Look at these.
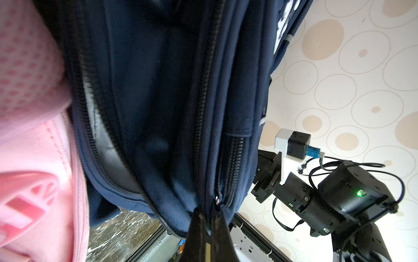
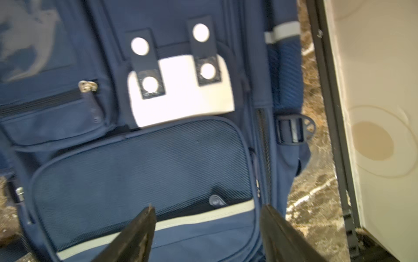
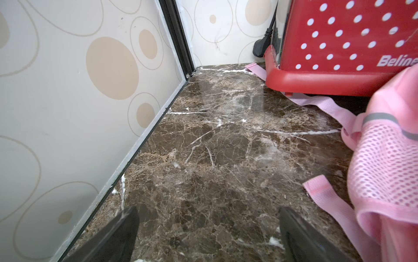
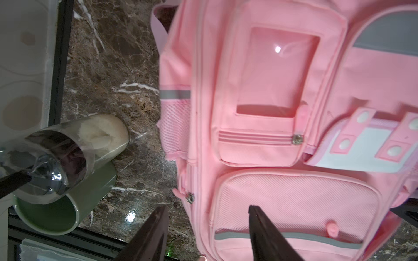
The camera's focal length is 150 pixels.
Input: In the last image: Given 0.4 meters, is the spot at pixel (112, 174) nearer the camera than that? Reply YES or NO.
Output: YES
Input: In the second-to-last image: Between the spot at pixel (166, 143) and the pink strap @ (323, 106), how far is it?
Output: Just about 0.251 meters.
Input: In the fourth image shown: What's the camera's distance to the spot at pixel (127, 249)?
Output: Somewhere near 0.061 meters.
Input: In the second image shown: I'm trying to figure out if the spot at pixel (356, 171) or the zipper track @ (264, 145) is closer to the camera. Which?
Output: That would be the zipper track @ (264, 145).
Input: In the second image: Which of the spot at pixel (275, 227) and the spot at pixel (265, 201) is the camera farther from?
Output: The more distant is the spot at pixel (265, 201).
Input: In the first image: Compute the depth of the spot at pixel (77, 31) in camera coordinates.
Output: 0.054 meters from the camera.
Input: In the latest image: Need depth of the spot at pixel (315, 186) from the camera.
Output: Around 0.182 meters.
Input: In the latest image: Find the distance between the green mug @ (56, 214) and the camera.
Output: Close to 0.200 meters.
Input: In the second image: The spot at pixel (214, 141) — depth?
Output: Approximately 0.156 meters.
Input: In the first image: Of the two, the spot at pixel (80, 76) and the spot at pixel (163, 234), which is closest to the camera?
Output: The spot at pixel (80, 76) is closer.
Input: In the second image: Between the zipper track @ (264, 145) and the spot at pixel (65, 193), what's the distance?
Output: 0.225 meters or so.
